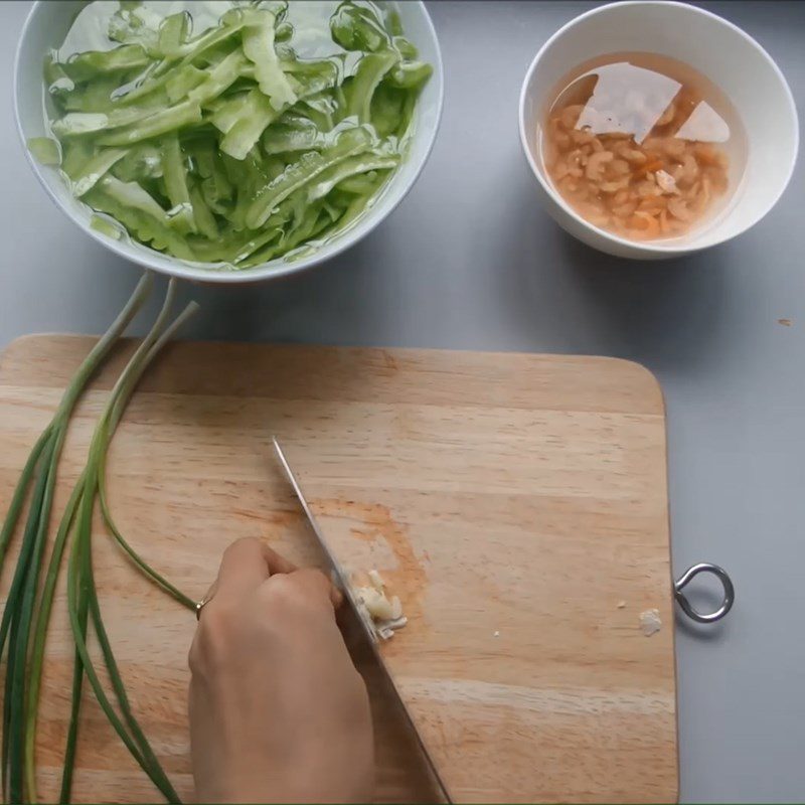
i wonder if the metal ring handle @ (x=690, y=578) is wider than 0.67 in Yep
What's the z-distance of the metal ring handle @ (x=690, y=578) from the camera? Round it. 0.63 m
